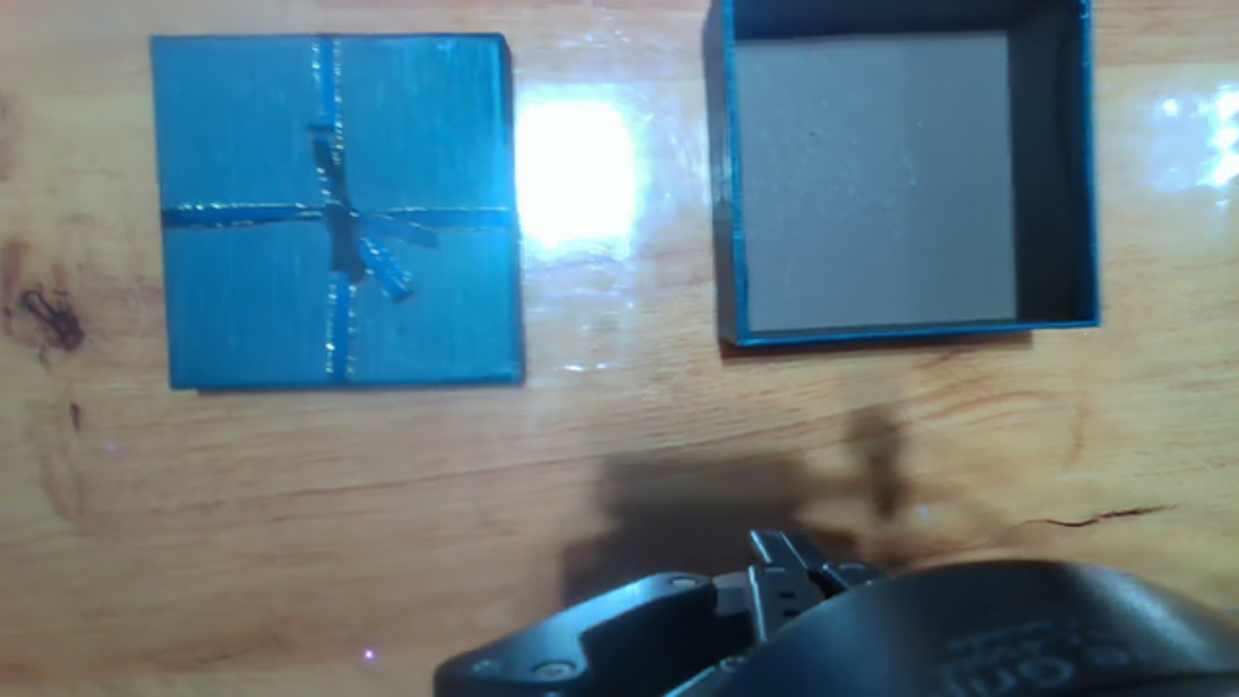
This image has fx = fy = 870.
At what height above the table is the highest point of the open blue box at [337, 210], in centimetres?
4 centimetres
